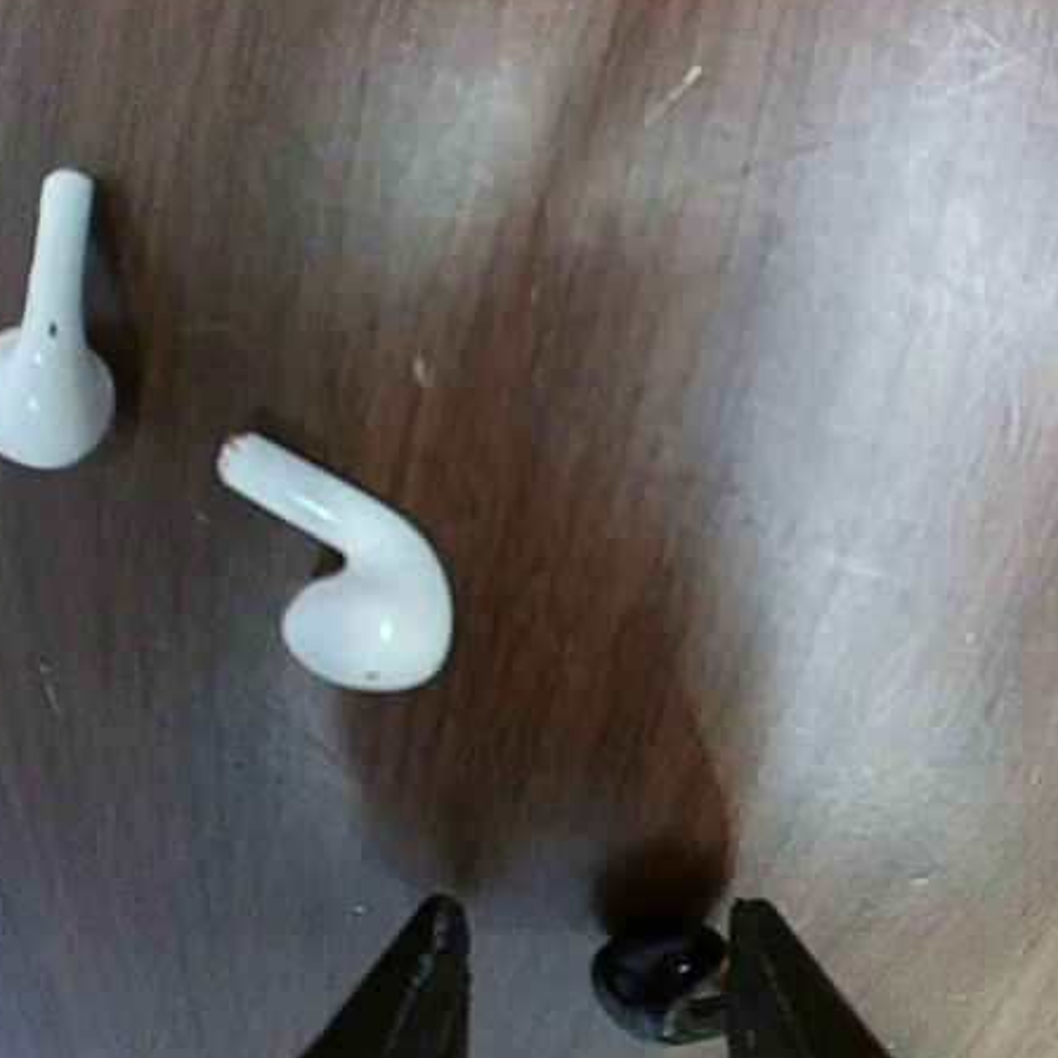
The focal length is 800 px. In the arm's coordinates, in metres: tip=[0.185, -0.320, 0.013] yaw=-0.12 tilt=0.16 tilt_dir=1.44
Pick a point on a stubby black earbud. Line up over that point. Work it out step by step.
Stubby black earbud: pixel (662, 978)
Where the gripper would land: (597, 902)
Error right in the image ≈ 0.009 m
Error up in the image ≈ -0.005 m
Image right, in the arm's axes = (cos(yaw), sin(yaw)) = (cos(-0.12), sin(-0.12)) = (0.993, -0.120)
Image up, in the arm's axes = (-sin(yaw), cos(yaw)) = (0.120, 0.993)
Move = error right × image right + error up × image up = 0.009 × (0.993, -0.120) + (-0.005) × (0.120, 0.993) = (0.008, -0.006) m
Target = tip + move = (0.185, -0.320) + (0.008, -0.006) = (0.193, -0.326) m
Distance to move = √(0.008² + (-0.006)²) = 0.010 m
Already lined up (within 0.02 m)? 0.010 < 0.02, so yes
